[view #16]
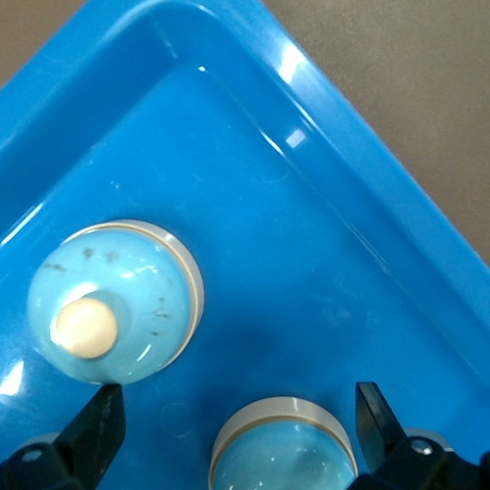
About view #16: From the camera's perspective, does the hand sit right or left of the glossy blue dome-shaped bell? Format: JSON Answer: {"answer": "right"}
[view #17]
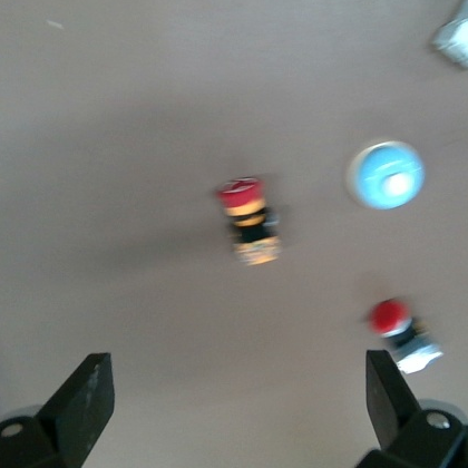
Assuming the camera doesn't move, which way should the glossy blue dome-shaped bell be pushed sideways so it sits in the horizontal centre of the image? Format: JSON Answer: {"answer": "left"}
